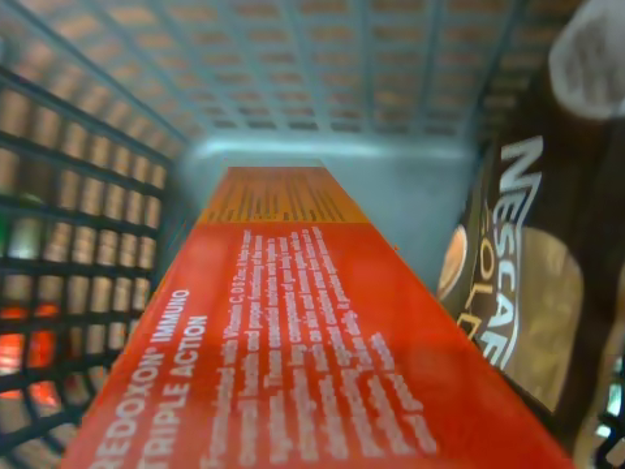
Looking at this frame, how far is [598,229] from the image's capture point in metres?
0.158

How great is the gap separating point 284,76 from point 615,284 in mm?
222

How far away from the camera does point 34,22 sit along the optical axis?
22.5 centimetres

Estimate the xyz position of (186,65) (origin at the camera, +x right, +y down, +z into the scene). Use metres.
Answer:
(-0.085, -0.114, 0.283)

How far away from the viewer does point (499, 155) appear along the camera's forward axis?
228 millimetres

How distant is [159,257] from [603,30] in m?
0.340

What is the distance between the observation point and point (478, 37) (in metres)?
0.225

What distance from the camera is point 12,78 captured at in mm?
234

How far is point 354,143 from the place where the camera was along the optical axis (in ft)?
1.177

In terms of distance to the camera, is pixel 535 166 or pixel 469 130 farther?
pixel 469 130

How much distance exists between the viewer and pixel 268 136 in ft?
1.226

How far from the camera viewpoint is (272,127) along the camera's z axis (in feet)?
1.183

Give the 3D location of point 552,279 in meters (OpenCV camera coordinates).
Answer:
(0.096, 0.018, 0.170)

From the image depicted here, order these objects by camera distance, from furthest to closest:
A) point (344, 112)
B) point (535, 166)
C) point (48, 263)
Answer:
point (344, 112) → point (48, 263) → point (535, 166)

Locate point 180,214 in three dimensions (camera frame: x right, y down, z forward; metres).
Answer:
(-0.122, -0.019, 0.387)

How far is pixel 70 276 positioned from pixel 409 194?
262 millimetres

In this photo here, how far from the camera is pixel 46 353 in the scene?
0.267 m

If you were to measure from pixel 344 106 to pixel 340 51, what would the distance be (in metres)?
0.063

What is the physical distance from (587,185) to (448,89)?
0.135 m

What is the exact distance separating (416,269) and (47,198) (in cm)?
26.9

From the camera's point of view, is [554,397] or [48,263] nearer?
[554,397]

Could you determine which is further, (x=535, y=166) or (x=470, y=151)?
(x=470, y=151)

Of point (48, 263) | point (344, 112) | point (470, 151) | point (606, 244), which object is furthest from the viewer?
point (470, 151)
